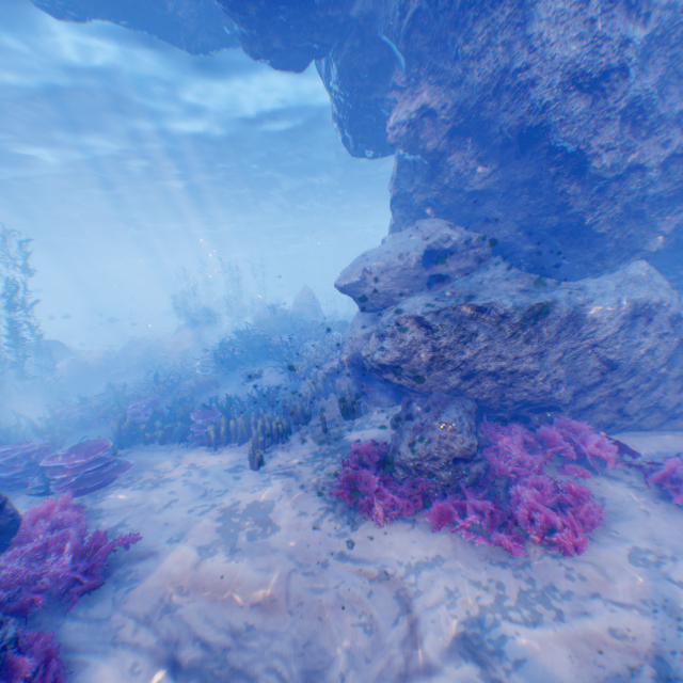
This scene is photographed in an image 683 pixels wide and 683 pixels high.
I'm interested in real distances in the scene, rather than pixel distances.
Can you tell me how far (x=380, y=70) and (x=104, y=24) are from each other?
30.1 ft

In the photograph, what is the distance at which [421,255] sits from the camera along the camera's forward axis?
900 centimetres

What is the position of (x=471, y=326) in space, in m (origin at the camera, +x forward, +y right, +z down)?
(6.80, 2.58, -0.31)

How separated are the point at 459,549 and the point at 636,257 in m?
8.07

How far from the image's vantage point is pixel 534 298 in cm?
689

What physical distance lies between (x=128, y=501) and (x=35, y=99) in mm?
17175

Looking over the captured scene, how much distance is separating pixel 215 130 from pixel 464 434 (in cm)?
1946

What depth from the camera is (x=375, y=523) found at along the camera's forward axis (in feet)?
19.3

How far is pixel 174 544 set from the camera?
5523 millimetres

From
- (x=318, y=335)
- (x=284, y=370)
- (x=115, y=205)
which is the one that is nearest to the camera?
(x=284, y=370)

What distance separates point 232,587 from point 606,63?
10672mm

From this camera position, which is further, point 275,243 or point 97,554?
point 275,243

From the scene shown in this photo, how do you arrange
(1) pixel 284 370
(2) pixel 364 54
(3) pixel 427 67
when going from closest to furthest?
1. (3) pixel 427 67
2. (2) pixel 364 54
3. (1) pixel 284 370

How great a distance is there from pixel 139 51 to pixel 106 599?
52.6ft

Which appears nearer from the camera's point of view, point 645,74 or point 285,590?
point 285,590

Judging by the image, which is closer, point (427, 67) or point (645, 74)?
point (645, 74)

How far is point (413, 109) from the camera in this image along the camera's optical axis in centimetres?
827

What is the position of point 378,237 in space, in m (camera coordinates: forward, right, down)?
(58.53, 6.31, -17.83)

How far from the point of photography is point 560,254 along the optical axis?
9102mm

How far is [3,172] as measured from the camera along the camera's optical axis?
20.5 metres

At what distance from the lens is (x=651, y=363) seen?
6934 mm

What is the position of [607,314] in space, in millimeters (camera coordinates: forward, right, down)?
(6738, 5254, -537)

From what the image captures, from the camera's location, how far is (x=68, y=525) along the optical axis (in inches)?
223
